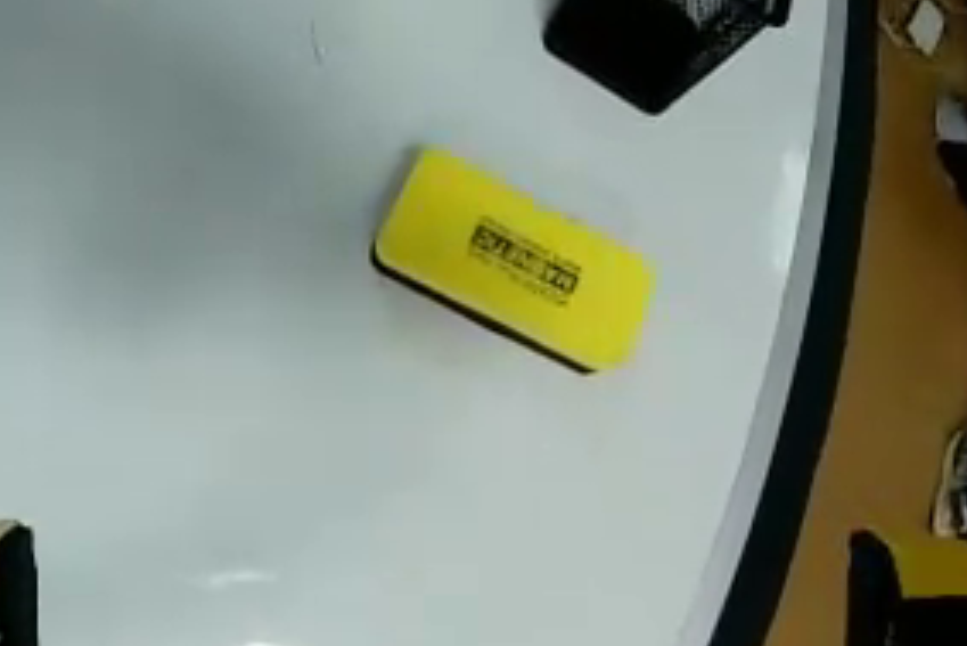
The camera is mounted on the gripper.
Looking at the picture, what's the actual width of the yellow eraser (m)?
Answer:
0.051 m.
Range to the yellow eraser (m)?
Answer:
0.273 m.
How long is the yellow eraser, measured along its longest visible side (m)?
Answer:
0.108 m.
